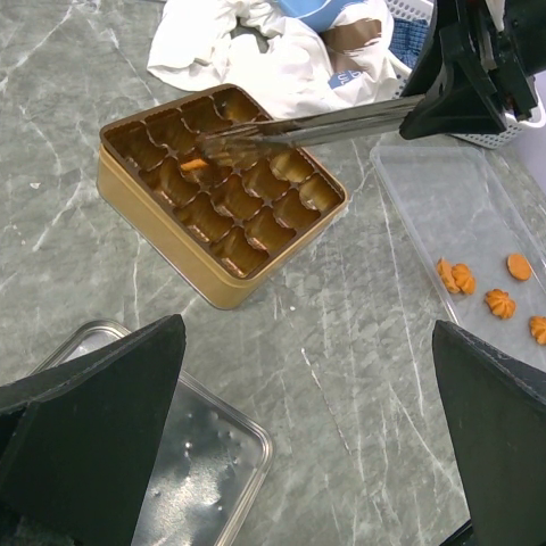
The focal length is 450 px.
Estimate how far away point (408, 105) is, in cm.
33.6
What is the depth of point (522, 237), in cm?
70.4
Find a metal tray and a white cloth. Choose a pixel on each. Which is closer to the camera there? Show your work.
Metal tray: pixel (214, 455), depth ≈ 35.2 cm
White cloth: pixel (196, 56), depth ≈ 52.0 cm
Comparison: 35.2 < 52.0
Closer: metal tray
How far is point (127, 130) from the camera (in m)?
0.383
